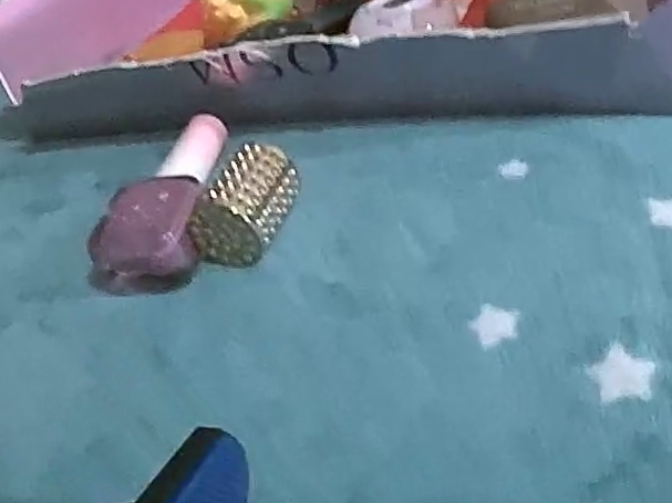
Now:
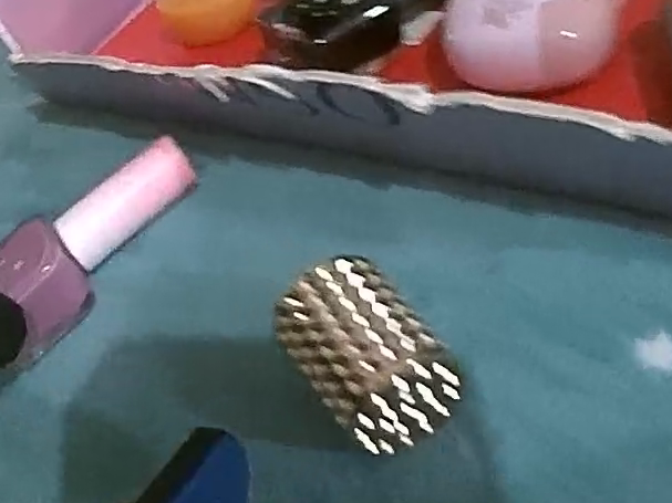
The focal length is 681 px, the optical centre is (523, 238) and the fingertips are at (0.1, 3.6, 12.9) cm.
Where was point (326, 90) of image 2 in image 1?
[293, 49]
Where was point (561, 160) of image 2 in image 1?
[437, 78]
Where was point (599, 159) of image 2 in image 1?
[459, 65]
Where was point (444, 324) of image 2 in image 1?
[372, 182]
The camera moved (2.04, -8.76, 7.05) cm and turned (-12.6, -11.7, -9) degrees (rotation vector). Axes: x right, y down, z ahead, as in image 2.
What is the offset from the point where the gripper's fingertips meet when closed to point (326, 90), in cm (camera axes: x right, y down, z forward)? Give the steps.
Match in image 1: (293, 49)
Lens distortion: too large to triangulate
Depth: about 13.3 cm
Right of the camera: about -4.1 cm
Down from the camera: about -3.0 cm
From the fingertips = (right, down, depth) - fingertips = (-4.1, -3.0, 13.3) - (0.1, 3.6, 12.9) = (-4.2, -6.6, 0.4) cm
Between the fingers? no
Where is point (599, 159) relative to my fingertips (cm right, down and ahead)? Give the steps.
Match in image 1: (459, 65)
Lens distortion: small
With the camera's turn undone = (459, 65) rotated by (12.6, 11.7, 9) degrees = (642, -106)
Disparity in y = -106 - 159 = -265 px
Pixels from centre = -106 - 238 = -344 px
Depth = (focal length * move down - pixels from centre * move ahead) / disparity = (681 * (-8.76) - (-344) * 7.05) / (-265) = (-5965.56 - (-2425.2)) / (-265) = -3540.36 / (-265) = 13.4 cm
Right of the camera = (x - centre x) * depth / focal length = (599 - 523) * 13.4 / 681 = 1.5 cm
Down from the camera = (y - centre y) * depth / focal length = (159 - 238) * 13.4 / 681 = -1.6 cm
From the fingertips = (right, down, depth) - fingertips = (1.5, -1.6, 13.4) - (0.1, 3.6, 12.9) = (1.4, -5.2, 0.5) cm
Between the fingers? no
